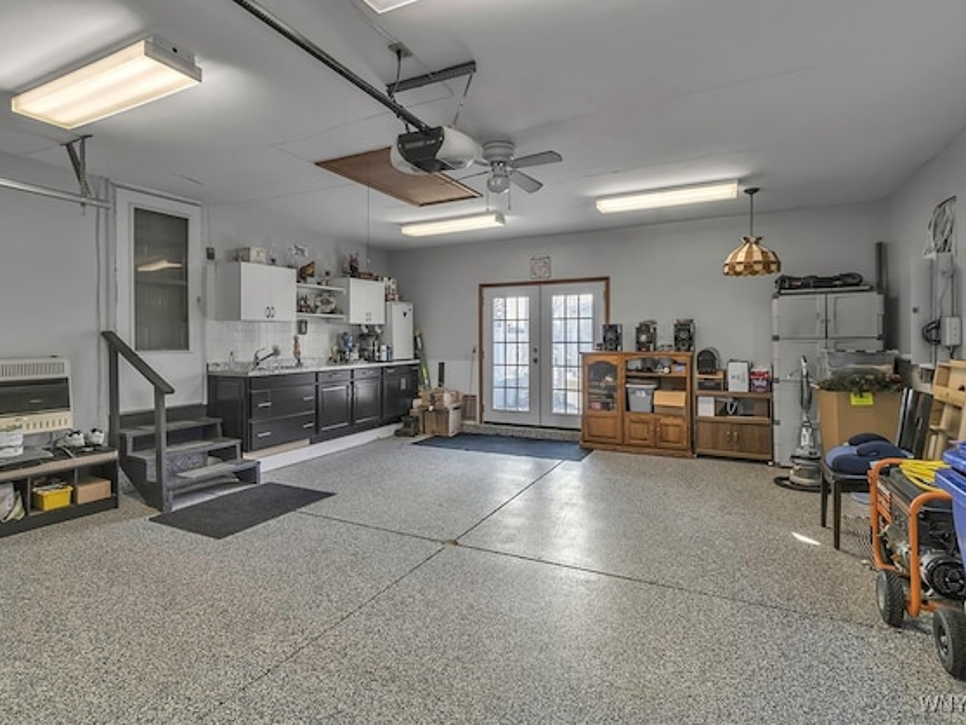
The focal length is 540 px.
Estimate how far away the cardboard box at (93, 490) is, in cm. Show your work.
Edge pixels: (74, 491), (112, 491)
Physical size: about 29.6 cm
Apparent size = 112 - 74 = 38 px
Depth = focal length * physical size / apparent size = 540 * 29.6 / 38 = 420.6 cm
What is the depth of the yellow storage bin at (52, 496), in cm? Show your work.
Edge pixels: (32, 500), (72, 496)
Physical size: about 29.8 cm
Apparent size = sqrt((72 - 32)^2 + (500 - 496)^2) = 40 px
Depth = focal length * physical size / apparent size = 540 * 29.8 / 40 = 402.3 cm
